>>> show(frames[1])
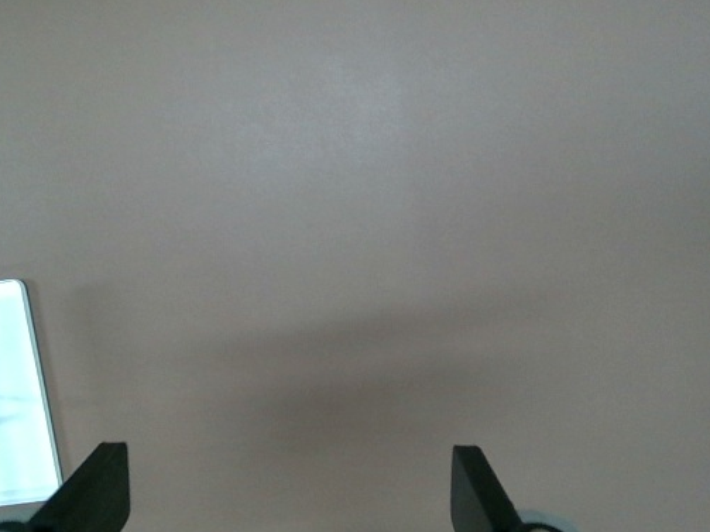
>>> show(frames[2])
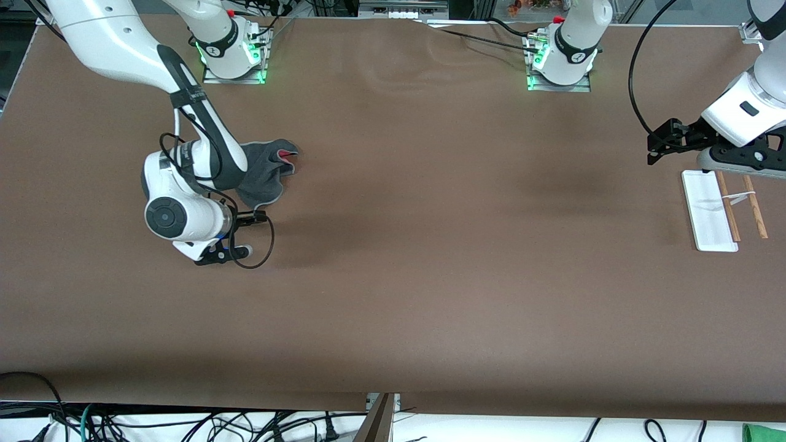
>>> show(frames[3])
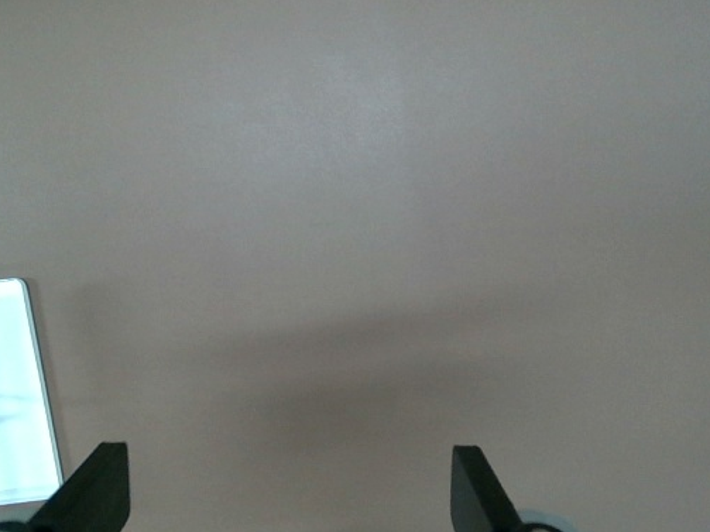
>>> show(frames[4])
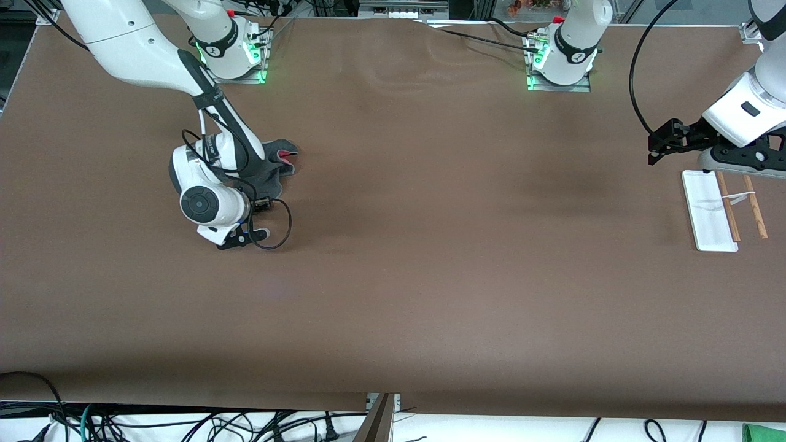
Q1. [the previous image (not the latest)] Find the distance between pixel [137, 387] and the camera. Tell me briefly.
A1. The depth is 22.2 inches.

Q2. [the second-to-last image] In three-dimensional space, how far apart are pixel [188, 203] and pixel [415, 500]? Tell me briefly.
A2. It comes to 15.2 inches.

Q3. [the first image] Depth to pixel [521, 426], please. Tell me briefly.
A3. It's 22.6 inches away.

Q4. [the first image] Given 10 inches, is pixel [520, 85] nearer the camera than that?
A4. No.

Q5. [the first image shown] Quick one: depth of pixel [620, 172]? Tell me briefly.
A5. Estimated at 21.3 inches.

